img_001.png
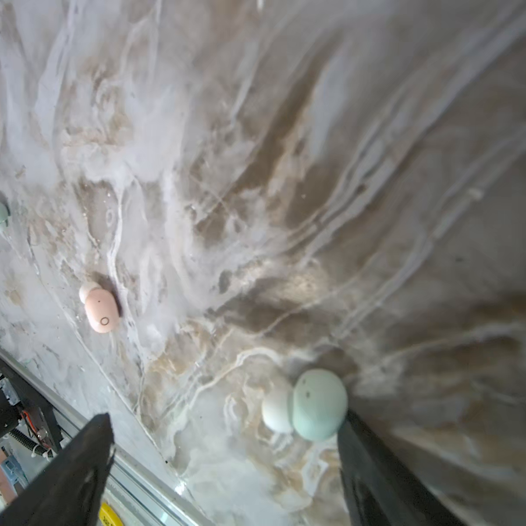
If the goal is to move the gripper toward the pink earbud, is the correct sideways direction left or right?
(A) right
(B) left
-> (B) left
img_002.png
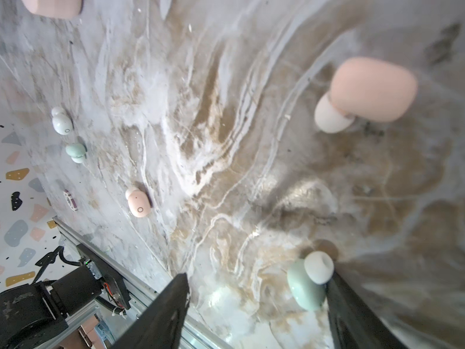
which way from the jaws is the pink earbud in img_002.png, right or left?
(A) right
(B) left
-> (A) right
